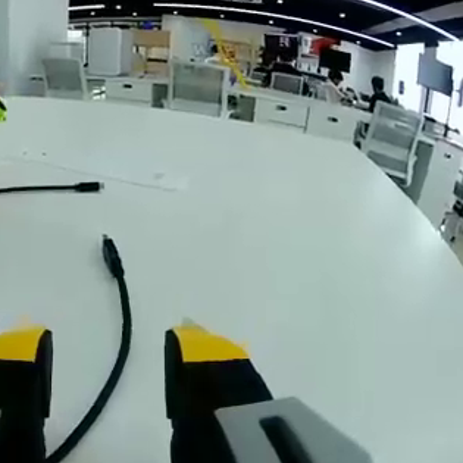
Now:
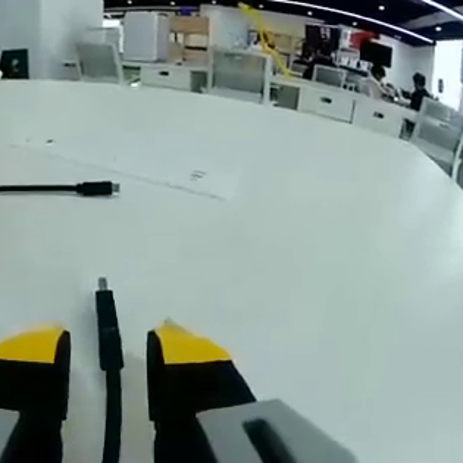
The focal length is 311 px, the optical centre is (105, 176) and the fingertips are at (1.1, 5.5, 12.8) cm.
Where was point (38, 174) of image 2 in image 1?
[42, 178]
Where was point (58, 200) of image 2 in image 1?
[61, 196]
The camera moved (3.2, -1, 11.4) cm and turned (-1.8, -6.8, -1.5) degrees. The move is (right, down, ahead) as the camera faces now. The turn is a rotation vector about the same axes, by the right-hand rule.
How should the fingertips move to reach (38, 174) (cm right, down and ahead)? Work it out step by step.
Match in image 1: (42, 178)
Lens distortion: small
Without the rotation = (42, 178) rotated by (1.8, 6.8, 1.5) degrees = (80, 167)
Shift in x = 80 - 38 = 42 px
Pixels from centre = 80 - 105 = -25 px
Depth = (focal length * move right - pixels from centre * move ahead) / shift = (311 * 3.2 - (-25) * 11.4) / 42 = (995.2 - (-285)) / 42 = 1280.2 / 42 = 30.5 cm
Right of the camera = (x - centre x) * depth / focal length = (38 - 105) * 30.5 / 311 = -6.6 cm
Down from the camera = (y - centre y) * depth / focal length = (174 - 176) * 30.5 / 311 = -0.2 cm
From the fingertips = (right, down, depth) - fingertips = (-6.6, -0.2, 30.5) - (1.1, 5.5, 12.8) = (-7.7, -5.7, 17.7) cm
Between the fingers? no
